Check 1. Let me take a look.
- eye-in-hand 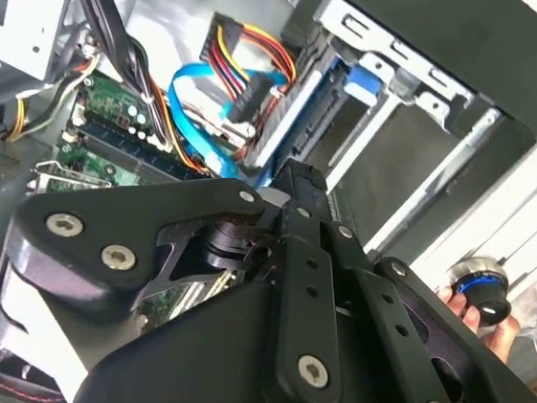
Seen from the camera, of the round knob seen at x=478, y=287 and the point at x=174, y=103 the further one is the round knob seen at x=478, y=287.
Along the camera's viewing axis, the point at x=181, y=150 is 0.312 meters out.
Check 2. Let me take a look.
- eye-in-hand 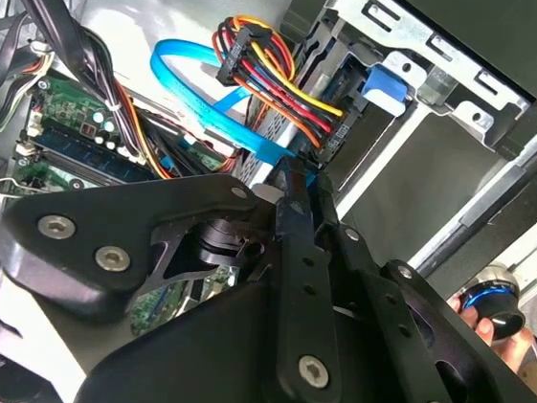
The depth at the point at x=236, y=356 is 0.067 meters.
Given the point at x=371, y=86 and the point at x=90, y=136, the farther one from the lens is the point at x=90, y=136.
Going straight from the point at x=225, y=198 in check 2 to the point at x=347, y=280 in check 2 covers 0.041 meters.
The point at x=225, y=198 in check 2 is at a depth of 0.105 meters.
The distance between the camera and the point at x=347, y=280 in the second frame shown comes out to 0.105 meters.
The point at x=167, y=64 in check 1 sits 0.339 meters from the camera.
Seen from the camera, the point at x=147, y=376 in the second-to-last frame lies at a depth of 0.056 meters.
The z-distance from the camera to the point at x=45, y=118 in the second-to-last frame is 0.343 meters.
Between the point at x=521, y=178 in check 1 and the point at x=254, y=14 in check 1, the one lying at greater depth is the point at x=521, y=178 in check 1.
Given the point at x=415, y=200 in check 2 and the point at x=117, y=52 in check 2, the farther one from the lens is the point at x=117, y=52 in check 2.
